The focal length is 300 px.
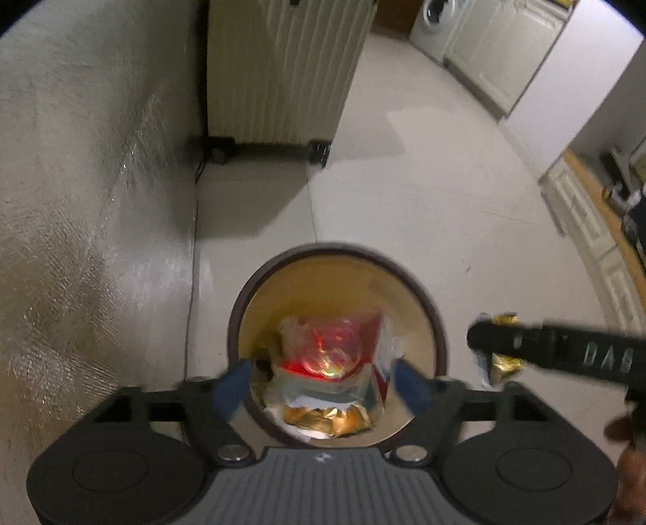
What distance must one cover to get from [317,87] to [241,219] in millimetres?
365

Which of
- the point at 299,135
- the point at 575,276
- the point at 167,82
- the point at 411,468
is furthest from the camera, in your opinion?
the point at 575,276

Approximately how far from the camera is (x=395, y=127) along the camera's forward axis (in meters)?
0.990

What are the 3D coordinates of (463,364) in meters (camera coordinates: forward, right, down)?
(0.617, 0.319, 0.157)

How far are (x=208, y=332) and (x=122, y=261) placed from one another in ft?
1.058

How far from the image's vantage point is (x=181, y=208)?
1.547ft

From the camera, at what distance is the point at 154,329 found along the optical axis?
326 mm

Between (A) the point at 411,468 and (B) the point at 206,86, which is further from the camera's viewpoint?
(B) the point at 206,86

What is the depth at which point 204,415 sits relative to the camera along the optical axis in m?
0.075

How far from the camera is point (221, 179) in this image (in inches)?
27.51

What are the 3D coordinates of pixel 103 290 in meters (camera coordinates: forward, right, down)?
(0.192, -0.173, -0.003)

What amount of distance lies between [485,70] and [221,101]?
1.722m

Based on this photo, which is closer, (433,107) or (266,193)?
(266,193)

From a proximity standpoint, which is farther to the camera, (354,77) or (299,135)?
(354,77)

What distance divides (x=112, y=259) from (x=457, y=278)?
28.87 inches

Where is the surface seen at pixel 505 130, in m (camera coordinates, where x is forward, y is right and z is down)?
(1.256, 1.013, -0.909)

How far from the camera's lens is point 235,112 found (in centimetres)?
60.8

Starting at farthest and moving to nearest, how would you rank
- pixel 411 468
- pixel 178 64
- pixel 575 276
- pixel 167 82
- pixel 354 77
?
pixel 354 77 > pixel 575 276 > pixel 178 64 > pixel 167 82 > pixel 411 468

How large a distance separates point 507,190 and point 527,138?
1.690 feet

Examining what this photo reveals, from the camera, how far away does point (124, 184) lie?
22.2 centimetres

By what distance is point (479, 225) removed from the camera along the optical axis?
2.746 ft

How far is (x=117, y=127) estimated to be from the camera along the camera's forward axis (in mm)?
185

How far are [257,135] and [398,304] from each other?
0.581 metres
